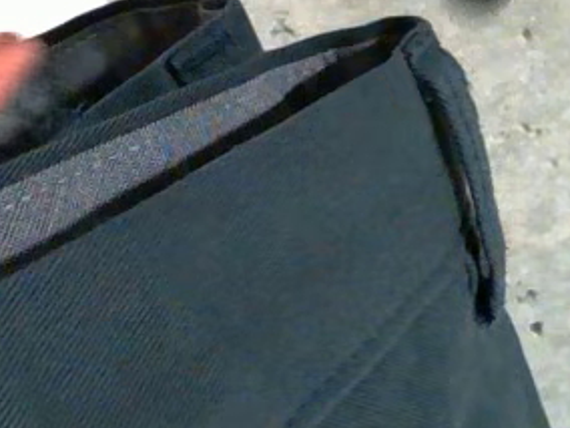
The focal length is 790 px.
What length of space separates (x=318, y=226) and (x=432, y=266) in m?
0.030

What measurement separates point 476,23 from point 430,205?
1.225ft

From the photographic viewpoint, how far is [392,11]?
0.492m

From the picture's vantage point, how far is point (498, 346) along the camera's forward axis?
0.539ft

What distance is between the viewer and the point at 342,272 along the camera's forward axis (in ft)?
0.420

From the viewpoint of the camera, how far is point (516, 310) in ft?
1.801

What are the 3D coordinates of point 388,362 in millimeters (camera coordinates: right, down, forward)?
(16, 23, 135)

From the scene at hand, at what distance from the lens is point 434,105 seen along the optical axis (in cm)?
14.4

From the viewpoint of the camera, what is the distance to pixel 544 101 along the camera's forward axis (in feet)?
1.649

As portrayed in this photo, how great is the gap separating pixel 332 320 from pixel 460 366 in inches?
1.39

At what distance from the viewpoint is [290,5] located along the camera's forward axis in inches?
19.51

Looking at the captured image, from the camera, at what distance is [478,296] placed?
158 millimetres

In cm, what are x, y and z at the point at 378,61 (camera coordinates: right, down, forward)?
(1.6, -2.6, 13.6)

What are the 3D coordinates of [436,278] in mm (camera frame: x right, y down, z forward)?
(26, 11, 146)

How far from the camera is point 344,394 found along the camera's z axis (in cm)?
12.7

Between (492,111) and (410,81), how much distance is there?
384mm
